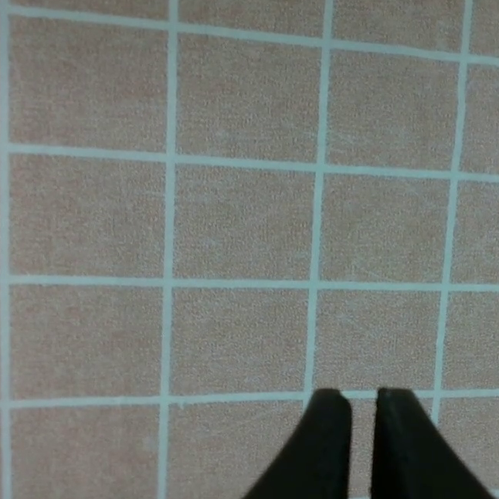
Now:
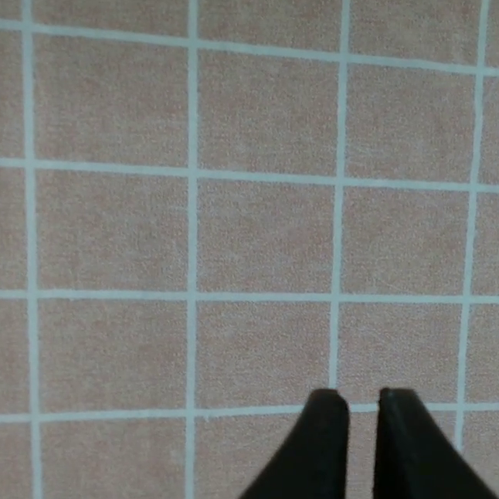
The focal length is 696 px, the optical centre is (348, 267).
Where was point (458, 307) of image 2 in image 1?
[437, 294]
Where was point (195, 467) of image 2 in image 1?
[171, 454]
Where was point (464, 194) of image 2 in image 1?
[445, 182]
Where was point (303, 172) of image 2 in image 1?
[282, 158]
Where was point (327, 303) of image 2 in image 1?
[305, 291]
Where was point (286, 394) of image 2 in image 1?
[262, 381]
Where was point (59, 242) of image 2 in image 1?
[32, 227]
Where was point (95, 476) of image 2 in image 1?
[70, 462]
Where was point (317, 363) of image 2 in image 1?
[295, 350]
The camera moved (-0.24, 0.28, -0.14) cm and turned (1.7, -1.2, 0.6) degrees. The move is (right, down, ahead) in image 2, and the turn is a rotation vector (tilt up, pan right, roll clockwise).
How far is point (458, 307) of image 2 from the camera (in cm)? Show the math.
Match in image 1: (437, 294)
Lens distortion: small
Corrected for the turn = (437, 294) rotated by (-1.7, 1.2, -0.6) degrees = (452, 314)
Disparity in y = 314 - 307 = 7 px, too small to triangulate
Depth by eye: about 25.7 cm
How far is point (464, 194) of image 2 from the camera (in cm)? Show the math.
Match in image 1: (445, 182)
Lens distortion: small
Corrected for the turn = (445, 182) rotated by (-1.7, 1.2, -0.6) degrees = (459, 202)
Disparity in y = 202 - 194 = 8 px, too small to triangulate
Depth by eye: about 25.1 cm
